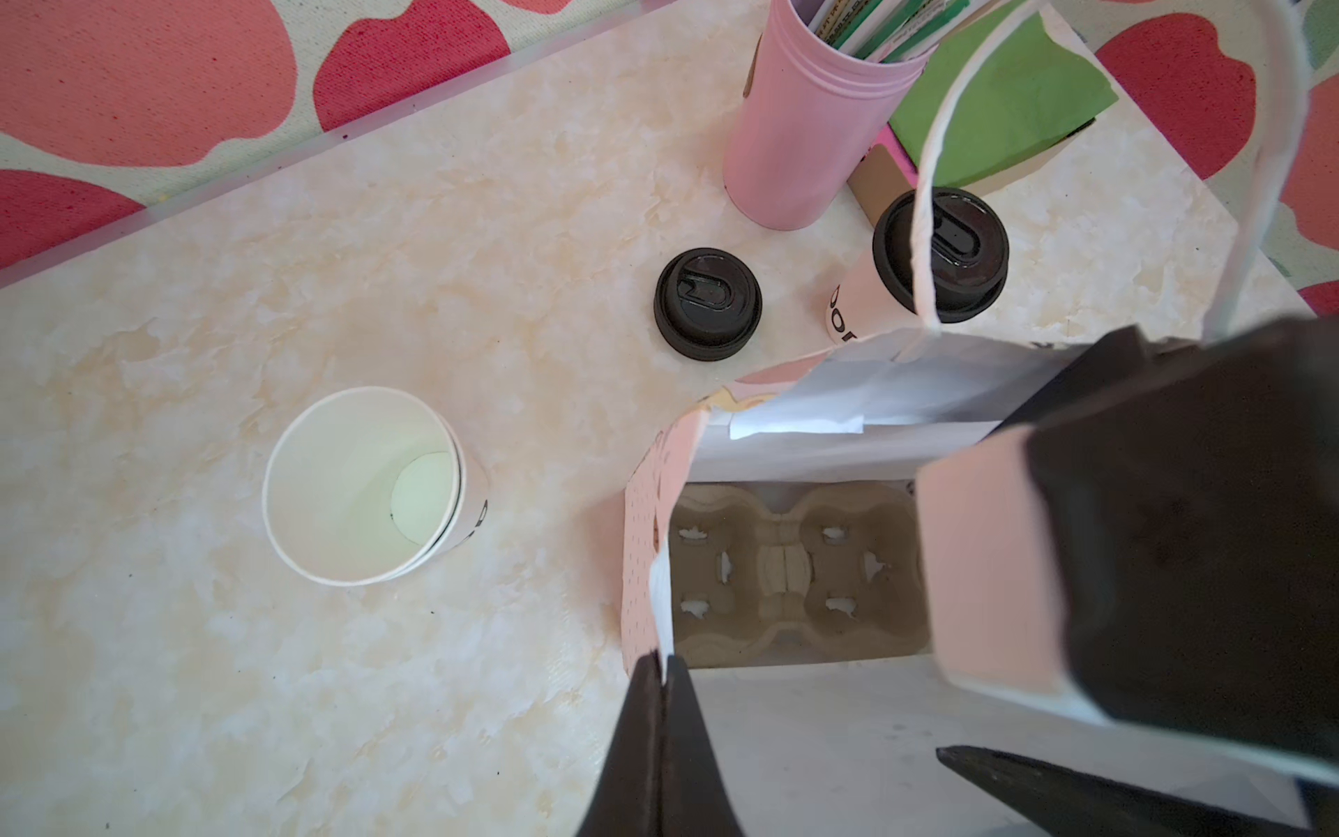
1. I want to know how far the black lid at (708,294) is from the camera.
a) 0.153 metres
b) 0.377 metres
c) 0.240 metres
b
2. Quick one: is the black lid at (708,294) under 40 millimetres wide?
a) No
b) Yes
a
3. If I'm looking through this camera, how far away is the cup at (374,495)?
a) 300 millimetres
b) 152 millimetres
a
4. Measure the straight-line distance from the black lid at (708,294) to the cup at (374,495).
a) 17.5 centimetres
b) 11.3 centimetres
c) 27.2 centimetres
c
